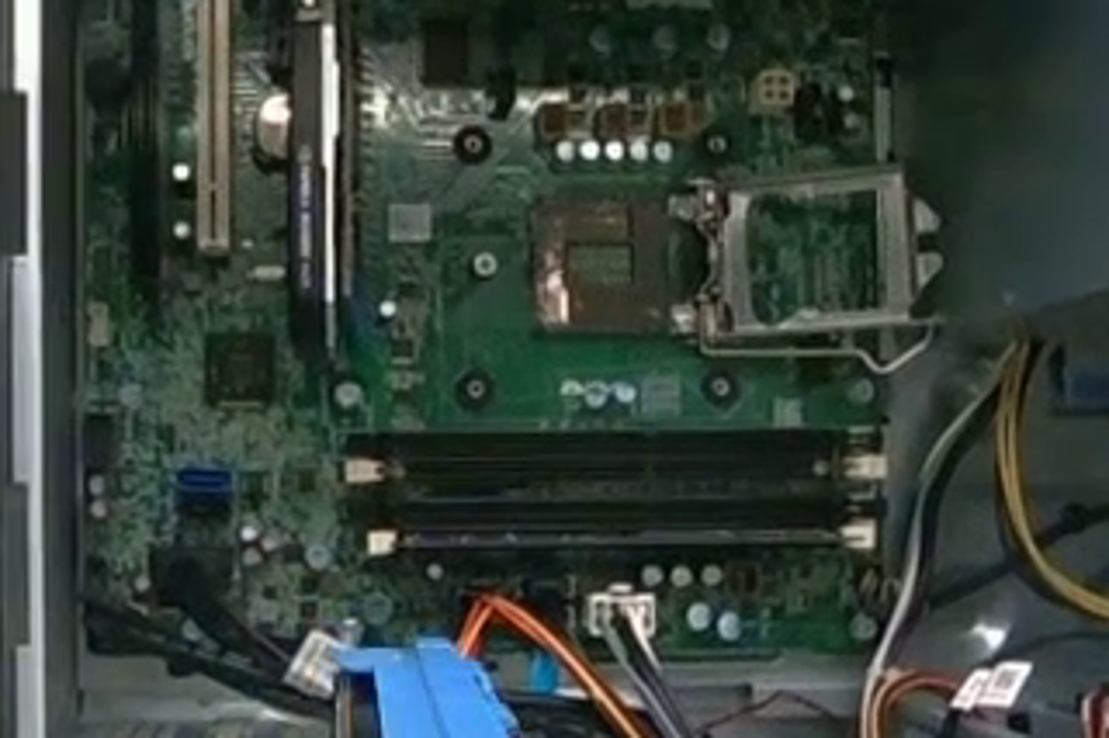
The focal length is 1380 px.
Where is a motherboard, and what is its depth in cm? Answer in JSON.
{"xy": [500, 233], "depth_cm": 42.0}
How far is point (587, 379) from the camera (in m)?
0.419
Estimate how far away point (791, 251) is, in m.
0.419
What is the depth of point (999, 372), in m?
0.409
